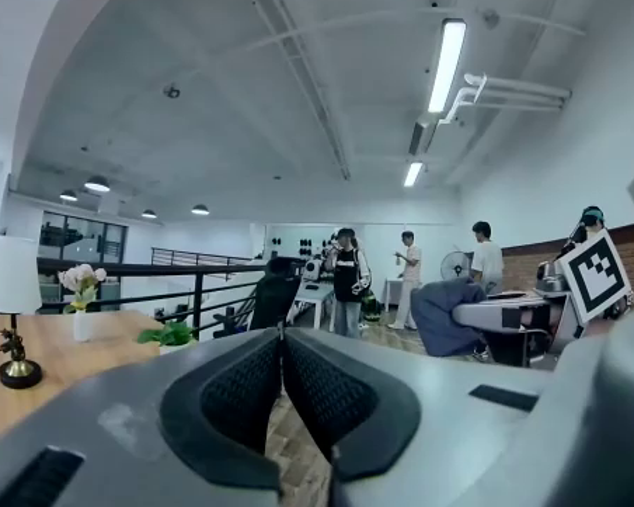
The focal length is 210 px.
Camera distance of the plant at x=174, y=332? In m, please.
It's 0.59 m away.
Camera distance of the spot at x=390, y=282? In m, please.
It's 4.87 m away.
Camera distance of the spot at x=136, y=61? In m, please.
It's 1.33 m away.
